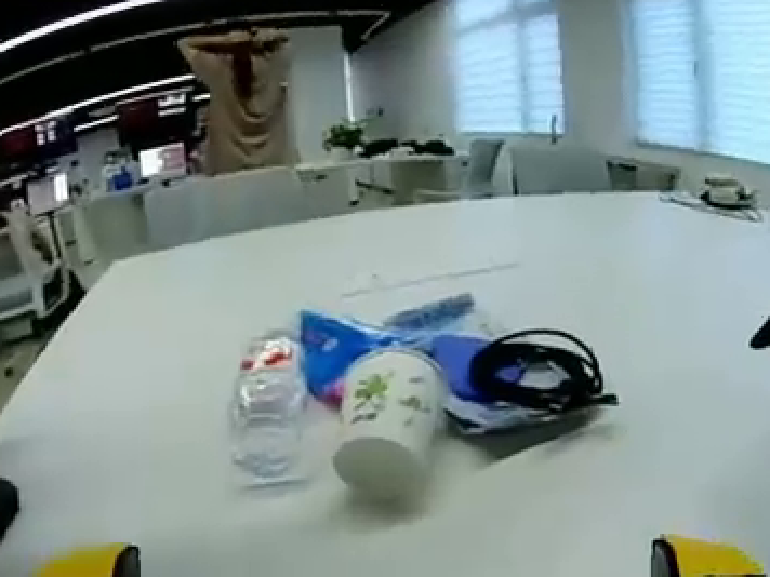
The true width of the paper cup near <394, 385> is 6 centimeters.
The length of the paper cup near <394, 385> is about 10 centimeters.
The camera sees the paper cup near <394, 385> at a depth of 28 centimeters.
